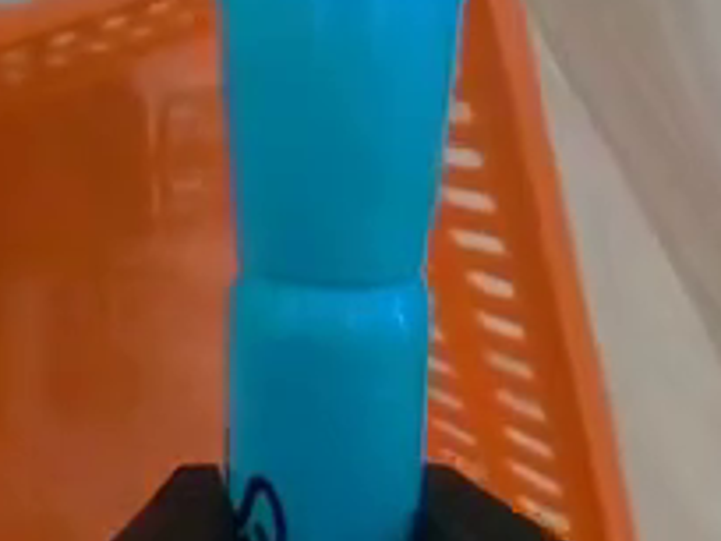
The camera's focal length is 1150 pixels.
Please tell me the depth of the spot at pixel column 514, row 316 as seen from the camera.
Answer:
18.0 centimetres
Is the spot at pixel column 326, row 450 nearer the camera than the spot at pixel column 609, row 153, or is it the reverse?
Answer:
the spot at pixel column 326, row 450
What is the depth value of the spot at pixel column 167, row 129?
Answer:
19.9 centimetres
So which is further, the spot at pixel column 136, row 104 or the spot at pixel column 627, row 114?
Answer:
the spot at pixel column 627, row 114
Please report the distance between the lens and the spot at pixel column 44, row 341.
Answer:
20.0 centimetres
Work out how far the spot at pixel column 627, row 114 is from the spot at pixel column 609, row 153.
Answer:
0.8 centimetres
